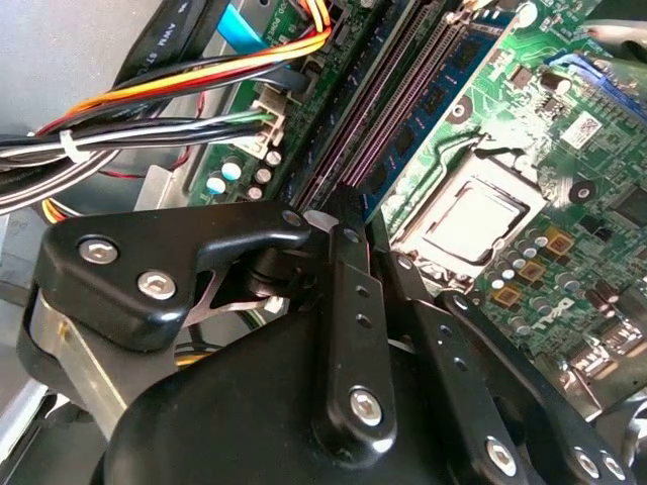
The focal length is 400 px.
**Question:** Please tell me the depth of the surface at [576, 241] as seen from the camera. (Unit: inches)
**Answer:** 7.7 inches

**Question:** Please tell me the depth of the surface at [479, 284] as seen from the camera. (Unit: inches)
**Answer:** 8.2 inches

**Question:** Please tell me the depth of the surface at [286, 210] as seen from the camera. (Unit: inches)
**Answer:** 4.7 inches

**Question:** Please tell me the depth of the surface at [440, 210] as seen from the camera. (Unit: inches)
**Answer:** 7.1 inches

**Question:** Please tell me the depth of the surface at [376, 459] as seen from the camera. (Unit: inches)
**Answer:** 2.5 inches

